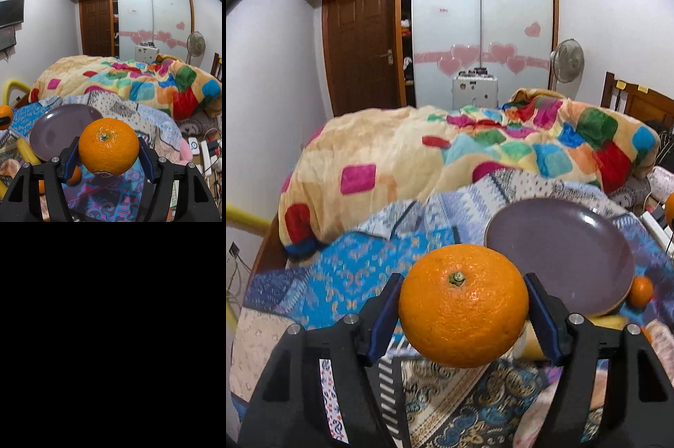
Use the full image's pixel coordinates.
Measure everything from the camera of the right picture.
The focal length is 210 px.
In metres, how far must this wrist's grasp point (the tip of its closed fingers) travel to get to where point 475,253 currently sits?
0.040

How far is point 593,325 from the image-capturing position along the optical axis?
0.193 feet

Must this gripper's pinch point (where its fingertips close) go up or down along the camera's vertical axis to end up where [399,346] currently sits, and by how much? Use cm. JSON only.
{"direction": "down", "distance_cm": 8.2}

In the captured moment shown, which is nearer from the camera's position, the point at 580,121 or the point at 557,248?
the point at 557,248

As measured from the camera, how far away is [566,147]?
0.545m

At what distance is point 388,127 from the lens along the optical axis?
0.659 m

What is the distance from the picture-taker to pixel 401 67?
1.433 m

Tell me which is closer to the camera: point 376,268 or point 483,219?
point 376,268

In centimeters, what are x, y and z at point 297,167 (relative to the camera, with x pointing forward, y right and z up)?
(48.8, -45.0, 16.2)

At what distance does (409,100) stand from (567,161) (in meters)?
1.705

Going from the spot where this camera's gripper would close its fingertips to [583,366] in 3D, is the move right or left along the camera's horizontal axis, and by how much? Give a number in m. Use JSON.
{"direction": "right", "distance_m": 0.030}

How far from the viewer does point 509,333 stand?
76mm

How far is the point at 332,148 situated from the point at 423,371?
586 mm

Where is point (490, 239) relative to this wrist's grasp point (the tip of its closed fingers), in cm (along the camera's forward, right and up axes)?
(11.0, 3.8, 1.6)

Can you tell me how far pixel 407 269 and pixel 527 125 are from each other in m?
0.871

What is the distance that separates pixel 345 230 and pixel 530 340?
1.435ft

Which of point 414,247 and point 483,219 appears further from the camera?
point 483,219

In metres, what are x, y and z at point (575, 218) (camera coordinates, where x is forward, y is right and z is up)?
(0.266, 0.179, 0.007)

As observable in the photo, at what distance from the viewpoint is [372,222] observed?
351mm

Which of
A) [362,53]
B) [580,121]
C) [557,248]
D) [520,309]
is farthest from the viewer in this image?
[362,53]

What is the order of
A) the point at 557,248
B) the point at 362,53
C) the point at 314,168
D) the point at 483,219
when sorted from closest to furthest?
1. the point at 557,248
2. the point at 483,219
3. the point at 314,168
4. the point at 362,53

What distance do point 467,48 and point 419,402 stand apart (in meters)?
2.146

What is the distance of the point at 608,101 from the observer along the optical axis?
107.6 centimetres

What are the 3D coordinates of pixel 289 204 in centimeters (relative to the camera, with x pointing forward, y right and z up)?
(45.6, -44.5, 5.1)

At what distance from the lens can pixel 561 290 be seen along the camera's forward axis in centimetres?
19.3

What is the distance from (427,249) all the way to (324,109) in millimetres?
2694

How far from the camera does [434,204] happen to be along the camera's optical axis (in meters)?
0.400
